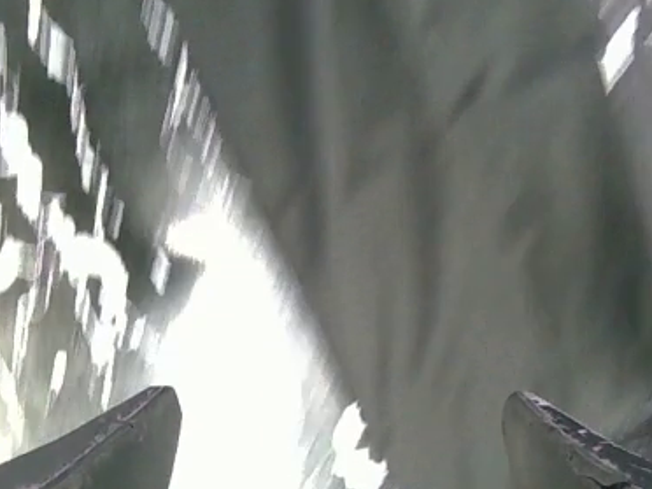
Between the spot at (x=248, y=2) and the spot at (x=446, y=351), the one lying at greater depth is the spot at (x=446, y=351).
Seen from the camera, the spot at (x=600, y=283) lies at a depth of 383 mm.
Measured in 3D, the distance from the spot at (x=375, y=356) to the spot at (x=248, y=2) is 171 mm.
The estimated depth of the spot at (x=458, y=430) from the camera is 356 mm.
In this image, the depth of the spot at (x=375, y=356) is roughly 335 mm.
